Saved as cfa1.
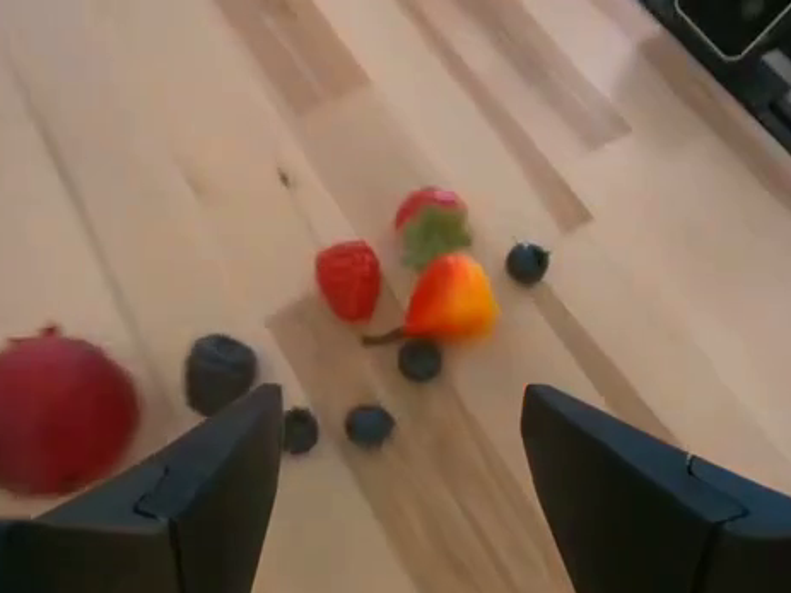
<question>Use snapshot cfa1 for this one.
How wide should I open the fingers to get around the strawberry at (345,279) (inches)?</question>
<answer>0.9 inches</answer>
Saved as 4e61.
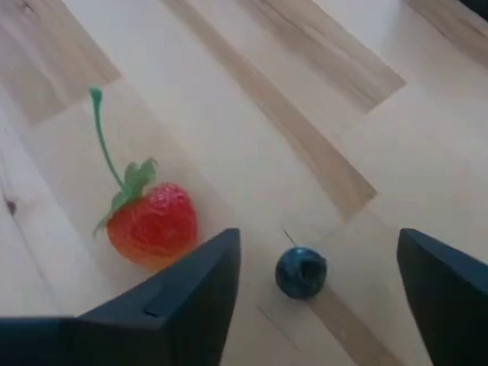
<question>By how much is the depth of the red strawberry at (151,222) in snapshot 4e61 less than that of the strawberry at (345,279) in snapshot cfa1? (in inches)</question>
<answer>3.3 inches</answer>
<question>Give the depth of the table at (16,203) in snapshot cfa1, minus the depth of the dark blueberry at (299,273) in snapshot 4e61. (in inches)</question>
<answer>4.1 inches</answer>
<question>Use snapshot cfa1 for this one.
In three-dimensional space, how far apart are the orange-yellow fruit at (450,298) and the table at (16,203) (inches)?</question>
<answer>6.6 inches</answer>
